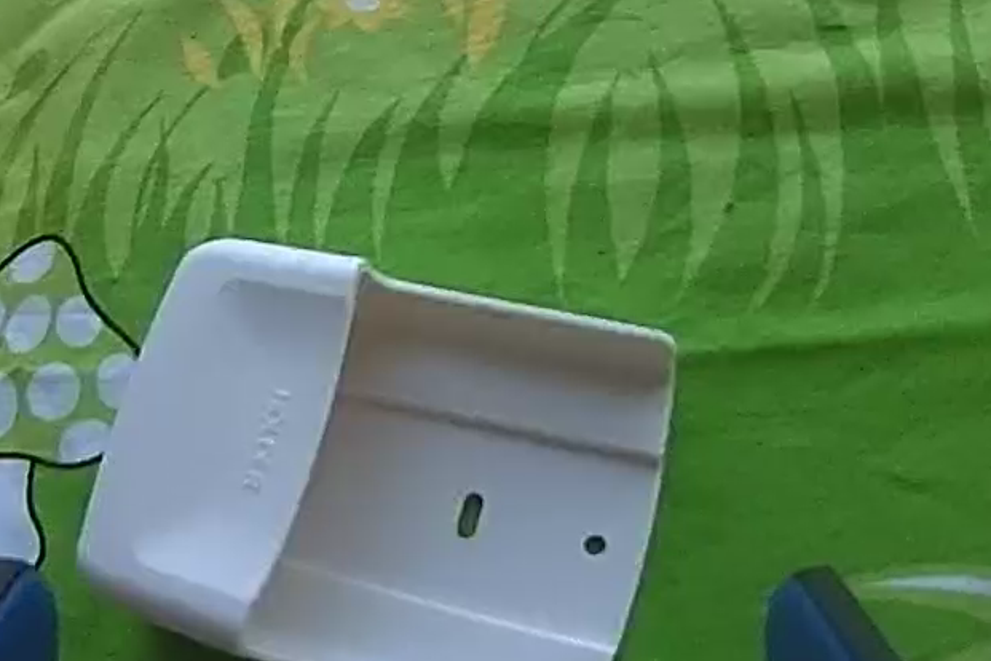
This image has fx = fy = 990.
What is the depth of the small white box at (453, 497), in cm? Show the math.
Actual size ≈ 8.4 cm
Endpoints: (123, 403), (643, 552)
Size in pixels = √((643 − 123)² + (552 − 403)²) = 541 px
Depth = focal length × actual size / size in pixels = 990 × 8.4 / 541 = 15.4 cm
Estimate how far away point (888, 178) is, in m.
0.160
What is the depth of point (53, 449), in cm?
17.5
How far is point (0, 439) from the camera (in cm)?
17.8
